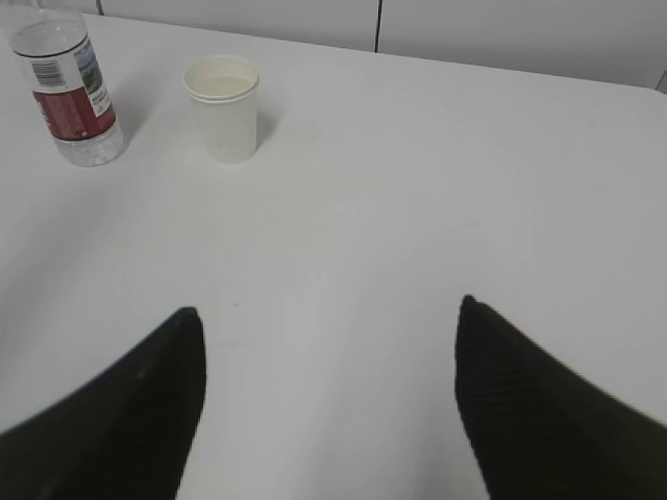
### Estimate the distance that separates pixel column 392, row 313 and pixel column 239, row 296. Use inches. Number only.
5.0

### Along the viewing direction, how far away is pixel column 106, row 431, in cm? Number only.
7.1

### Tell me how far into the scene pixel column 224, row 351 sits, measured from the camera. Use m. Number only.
0.387

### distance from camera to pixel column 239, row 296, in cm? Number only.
42.2

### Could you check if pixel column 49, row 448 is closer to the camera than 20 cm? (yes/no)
yes

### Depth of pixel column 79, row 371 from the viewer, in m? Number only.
0.373

